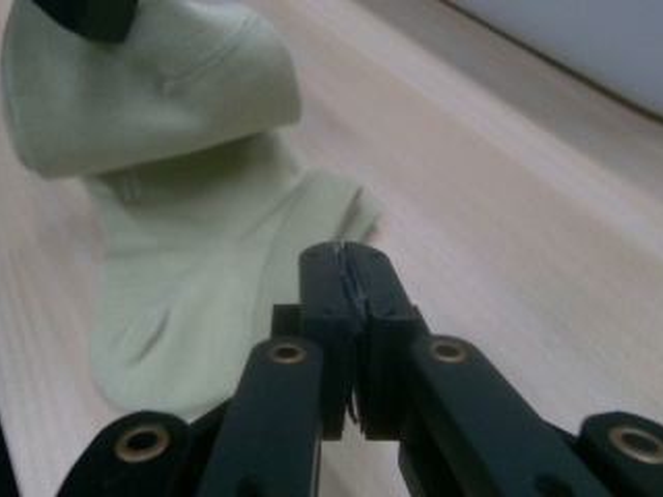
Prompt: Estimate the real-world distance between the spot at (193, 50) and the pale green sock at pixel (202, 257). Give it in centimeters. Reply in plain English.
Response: 7.1 cm

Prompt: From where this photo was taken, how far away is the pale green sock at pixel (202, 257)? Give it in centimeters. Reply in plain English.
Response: It's 15.4 cm away.

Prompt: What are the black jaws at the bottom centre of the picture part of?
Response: A gripper

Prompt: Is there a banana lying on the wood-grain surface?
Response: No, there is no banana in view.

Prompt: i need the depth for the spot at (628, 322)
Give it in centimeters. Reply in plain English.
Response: 13.8 cm or so.

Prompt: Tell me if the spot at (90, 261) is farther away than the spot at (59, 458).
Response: Yes.

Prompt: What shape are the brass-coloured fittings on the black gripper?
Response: Round, like rings

